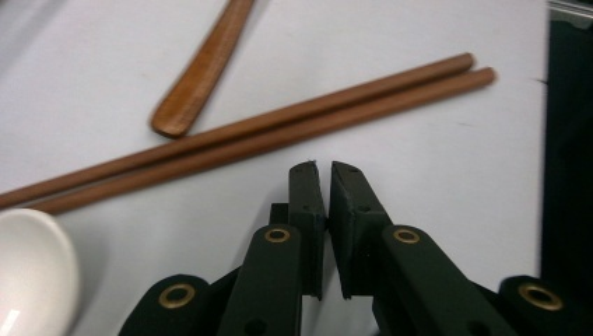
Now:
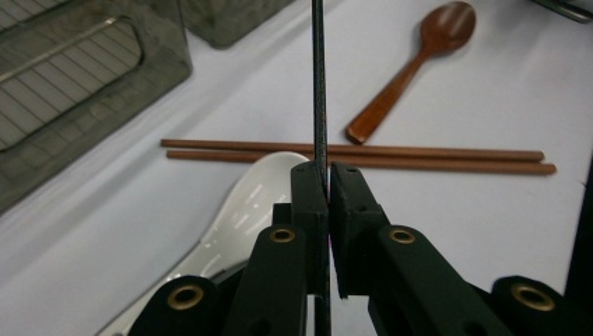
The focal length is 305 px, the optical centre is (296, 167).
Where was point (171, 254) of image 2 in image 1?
out of view
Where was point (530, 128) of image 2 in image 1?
[451, 18]
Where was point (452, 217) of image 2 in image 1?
hidden
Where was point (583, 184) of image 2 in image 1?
[542, 81]
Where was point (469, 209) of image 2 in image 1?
[371, 184]
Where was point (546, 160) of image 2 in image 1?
[478, 64]
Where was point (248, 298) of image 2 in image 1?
on the gripper
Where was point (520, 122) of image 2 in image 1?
[435, 14]
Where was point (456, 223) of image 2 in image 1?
hidden
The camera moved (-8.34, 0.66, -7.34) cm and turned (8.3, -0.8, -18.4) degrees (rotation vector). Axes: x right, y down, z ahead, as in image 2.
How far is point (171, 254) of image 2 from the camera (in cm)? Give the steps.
Same point in image 1: out of view, so can't triangulate
Depth by eye: about 15.5 cm
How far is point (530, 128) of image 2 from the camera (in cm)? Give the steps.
Same point in image 1: (451, 18)
Lens distortion: small
Corrected for the turn = (451, 18) rotated by (-8.3, 0.8, 18.4) degrees = (480, 121)
Parallax in x = 480 - 530 = -50 px
Pixels from centre = 480 - 296 = 184 px
Depth = (focal length * move right - pixels from centre * move ahead) / parallax = (305 * (-8.34) - 184 * (-7.34)) / (-50) = (-2543.7 - (-1350.56)) / (-50) = -1193.14 / (-50) = 23.9 cm
